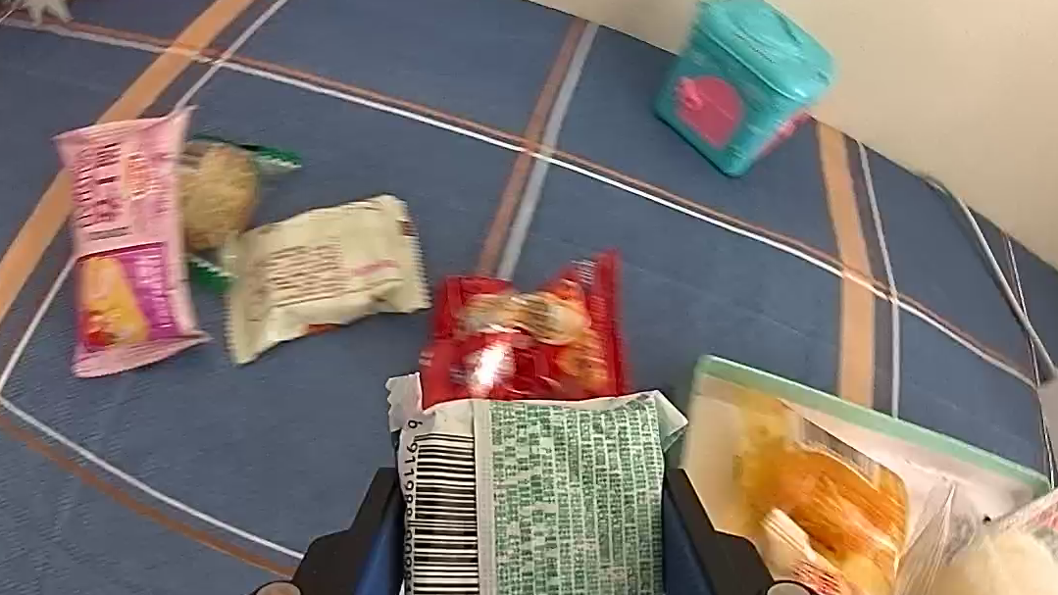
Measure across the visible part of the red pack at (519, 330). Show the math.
Actual size ≈ 7.9 cm
Opposite edges: (426, 337), (621, 324)
Size in pixels = √((621 − 426)² + (337 − 324)²) = 195 px
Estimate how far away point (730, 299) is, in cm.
29.7
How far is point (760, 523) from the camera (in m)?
0.21
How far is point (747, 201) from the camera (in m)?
0.34
